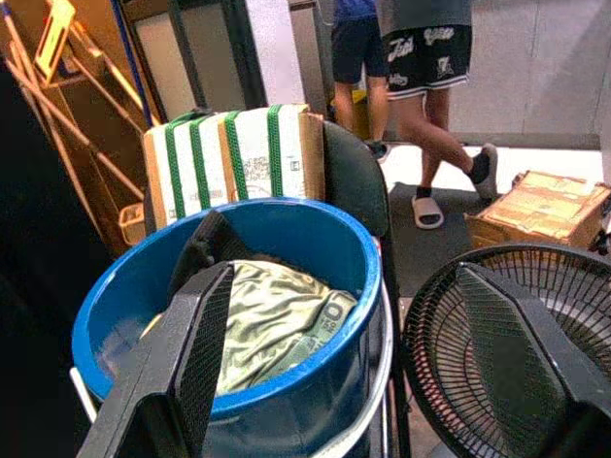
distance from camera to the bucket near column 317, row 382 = 26.9 centimeters.
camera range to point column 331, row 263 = 46.7 centimeters.
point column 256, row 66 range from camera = 106.8 centimeters.
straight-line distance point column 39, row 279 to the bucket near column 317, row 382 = 44.1 centimeters.
